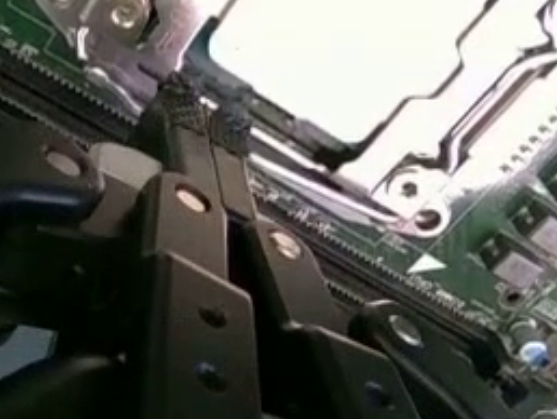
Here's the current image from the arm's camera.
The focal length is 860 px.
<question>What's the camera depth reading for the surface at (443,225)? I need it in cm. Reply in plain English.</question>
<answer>About 20 cm.</answer>
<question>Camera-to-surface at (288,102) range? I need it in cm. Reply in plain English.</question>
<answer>Its depth is about 17 cm.</answer>
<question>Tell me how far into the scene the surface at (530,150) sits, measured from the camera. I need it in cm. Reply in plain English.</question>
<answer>It's about 19 cm away.</answer>
